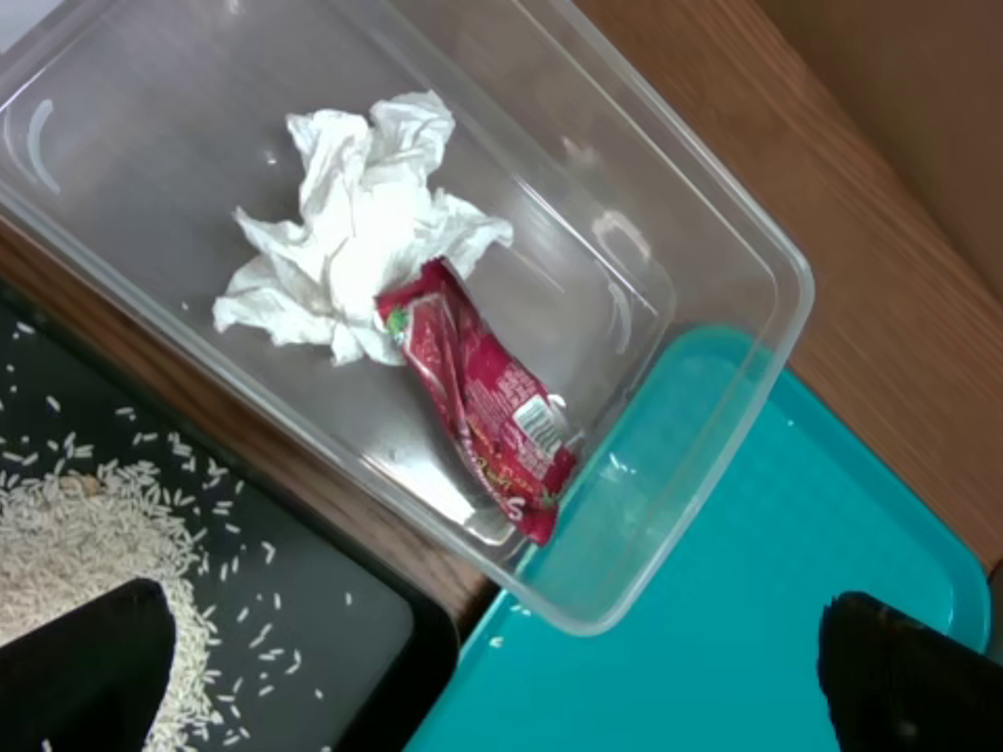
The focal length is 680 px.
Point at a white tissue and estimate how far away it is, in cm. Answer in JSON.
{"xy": [379, 226], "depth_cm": 27.5}
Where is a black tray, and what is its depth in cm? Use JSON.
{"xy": [379, 644], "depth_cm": 31.7}
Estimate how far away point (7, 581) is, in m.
0.266
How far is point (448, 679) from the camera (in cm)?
31.8
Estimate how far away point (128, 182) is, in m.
0.290
